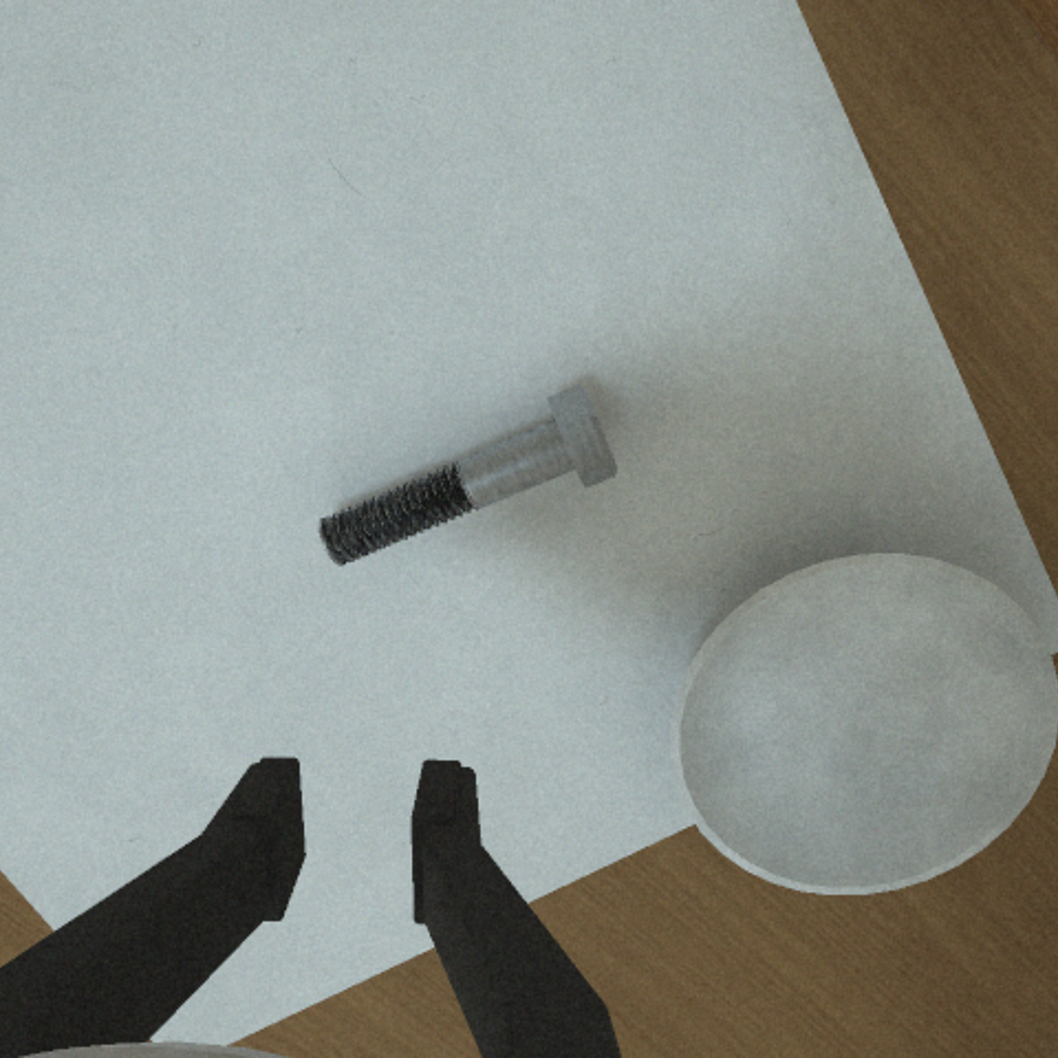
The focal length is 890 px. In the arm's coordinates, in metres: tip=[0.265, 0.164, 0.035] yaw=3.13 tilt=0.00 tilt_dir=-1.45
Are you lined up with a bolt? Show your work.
Bolt: at (477, 481)
Going straight down, the gripper lands at: (438, 559)
Gap right in the image ≈ 0.014 m
Gap up in the image ≈ 0.031 m
Image right, in the arm's axes = (cos(yaw), sin(yaw)) = (cos(3.13), sin(3.13)) = (-1.000, 0.012)
Image up, in the arm's axes = (-sin(yaw), cos(yaw)) = (-0.012, -1.000)
Move = gap right · image right + gap up · image up = 0.014 · (-1.000, 0.012) + 0.031 · (-0.012, -1.000) = (-0.014, -0.031) m
New position = tip + move = (0.265, 0.164) + (-0.014, -0.031) = (0.251, 0.133) m
Distance to move = √((-0.014)² + (-0.031)²) = 0.034 m
Lined up (within 0.02 m)? 0.034 ≥ 0.02, so no
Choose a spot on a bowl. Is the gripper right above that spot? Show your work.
Bowl: at (865, 724)
Going straight down, the gripper lands at: (438, 559)
Gap right in the image ≈ 0.139 m
Gap up in the image ≈ -0.052 m
Image right, in the arm's axes = (cos(yaw), sin(yaw)) = (cos(3.13), sin(3.13)) = (-1.000, 0.012)
Image up, in the arm's axes = (-sin(yaw), cos(yaw)) = (-0.012, -1.000)
Move = gap right · image right + gap up · image up = 0.139 · (-1.000, 0.012) + (-0.052) · (-0.012, -1.000) = (-0.138, 0.054) m
New position = tip + move = (0.265, 0.164) + (-0.138, 0.054) = (0.127, 0.218) m
Distance to move = √((-0.138)² + 0.054²) = 0.148 m
Lined up (within 0.02 m)? 0.148 ≥ 0.02, so no
